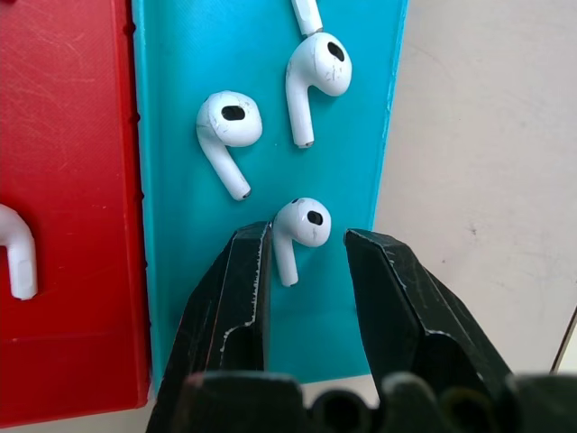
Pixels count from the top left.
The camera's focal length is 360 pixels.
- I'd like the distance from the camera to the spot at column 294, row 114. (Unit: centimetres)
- 9.8 centimetres
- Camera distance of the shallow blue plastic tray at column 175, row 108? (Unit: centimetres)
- 8.7 centimetres
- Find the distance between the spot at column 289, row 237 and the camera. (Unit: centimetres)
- 10.1 centimetres
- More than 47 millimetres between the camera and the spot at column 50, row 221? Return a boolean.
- true
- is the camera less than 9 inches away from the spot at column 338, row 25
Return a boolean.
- true
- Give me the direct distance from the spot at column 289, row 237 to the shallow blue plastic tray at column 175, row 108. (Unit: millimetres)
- 46 millimetres
